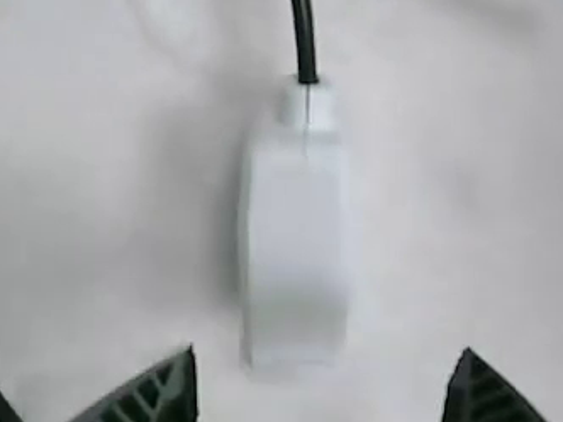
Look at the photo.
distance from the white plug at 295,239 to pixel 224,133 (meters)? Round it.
I get 0.03 metres.
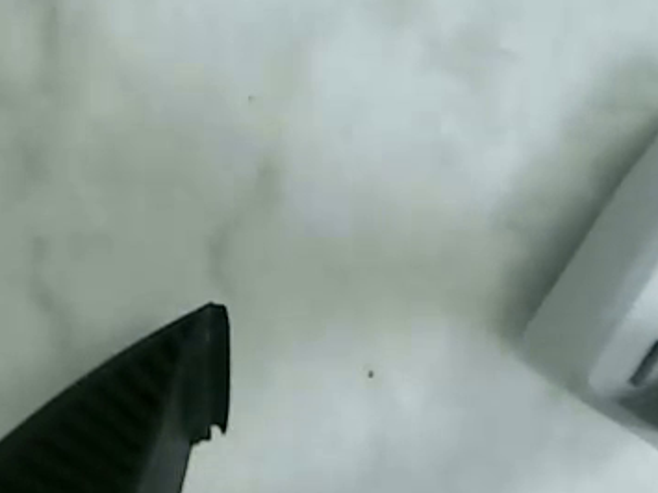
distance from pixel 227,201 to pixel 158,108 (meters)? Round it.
I get 0.02 metres.
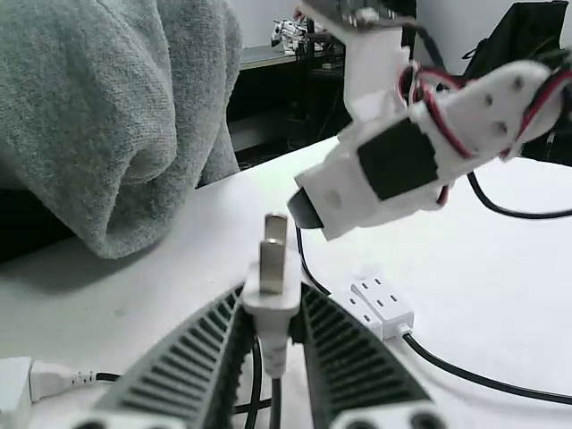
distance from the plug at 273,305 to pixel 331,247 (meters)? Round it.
I get 0.25 metres.
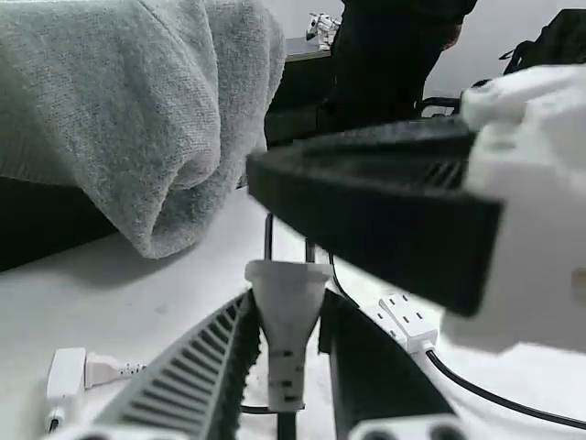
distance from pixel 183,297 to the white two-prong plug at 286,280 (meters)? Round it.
I get 0.25 metres.
